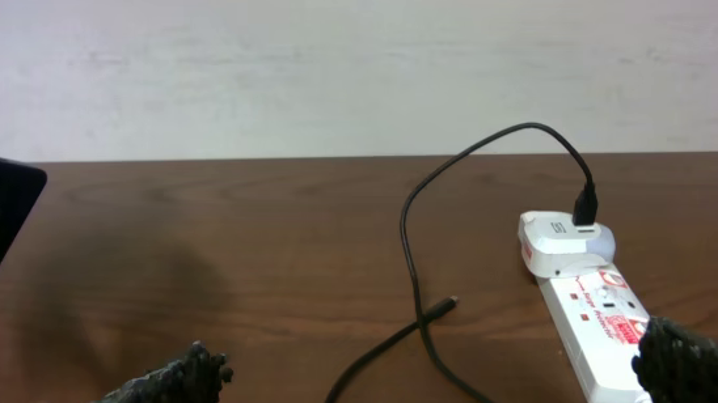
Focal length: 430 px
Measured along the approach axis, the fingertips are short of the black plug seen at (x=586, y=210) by 0.239 m.
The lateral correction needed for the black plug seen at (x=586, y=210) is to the right.
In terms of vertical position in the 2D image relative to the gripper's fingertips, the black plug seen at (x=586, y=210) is further up.
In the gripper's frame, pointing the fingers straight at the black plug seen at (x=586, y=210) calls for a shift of 0.138 m right and 0.065 m down.
